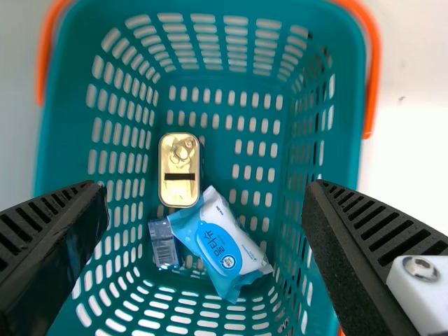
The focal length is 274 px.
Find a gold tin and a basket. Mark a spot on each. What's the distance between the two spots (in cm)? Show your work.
Gold tin: at (180, 170), depth: about 37.6 cm
Basket: at (238, 78), depth: about 41.2 cm
Gap in the image plane: about 16.1 cm
Depth gap = 41.2 - 37.6 = 3.6 cm
Distance = sqrt(gap in the image plane^2 + depth gap^2) = sqrt(16.1^2 + 3.6^2) = 16.5 cm
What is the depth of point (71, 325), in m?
0.266
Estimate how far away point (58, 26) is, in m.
0.221
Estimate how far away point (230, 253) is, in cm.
36.2
